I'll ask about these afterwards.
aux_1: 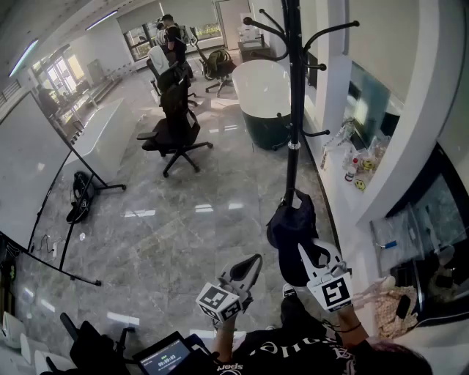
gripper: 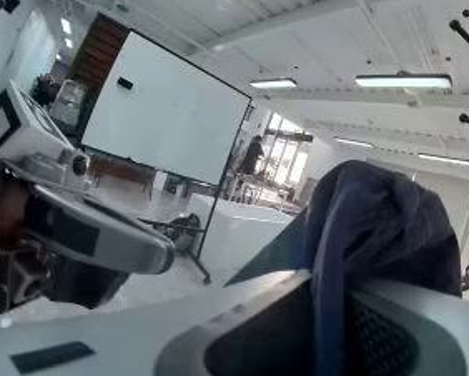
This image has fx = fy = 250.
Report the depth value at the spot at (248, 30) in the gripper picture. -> 3.06 m.
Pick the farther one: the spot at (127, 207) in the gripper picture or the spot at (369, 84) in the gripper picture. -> The spot at (127, 207) in the gripper picture.
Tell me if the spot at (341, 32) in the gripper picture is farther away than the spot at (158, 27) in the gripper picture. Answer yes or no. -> No.
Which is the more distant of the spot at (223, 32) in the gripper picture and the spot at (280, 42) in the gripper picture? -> The spot at (223, 32) in the gripper picture.
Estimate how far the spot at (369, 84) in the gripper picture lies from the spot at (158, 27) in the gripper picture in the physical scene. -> 3.74 m.
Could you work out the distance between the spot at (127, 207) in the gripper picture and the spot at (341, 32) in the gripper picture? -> 3.66 m.
